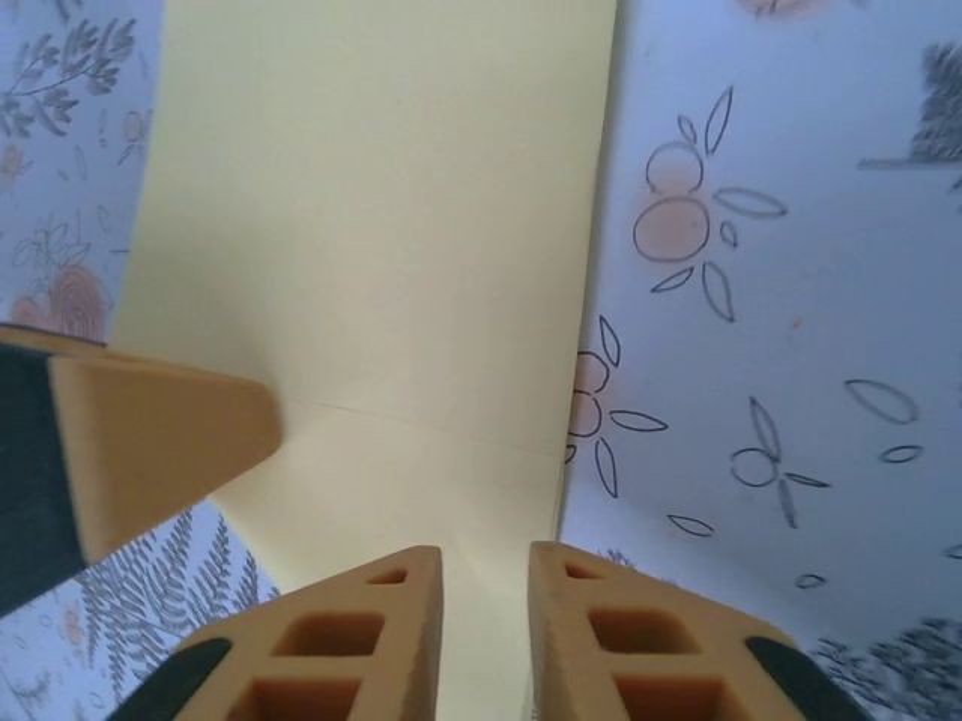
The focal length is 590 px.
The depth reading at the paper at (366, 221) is 134 millimetres.
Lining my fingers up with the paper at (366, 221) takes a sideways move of 27 millimetres left.
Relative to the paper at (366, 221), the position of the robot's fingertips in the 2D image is lower.
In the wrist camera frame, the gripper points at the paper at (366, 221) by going up.
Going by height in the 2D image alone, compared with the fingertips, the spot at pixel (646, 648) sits lower.
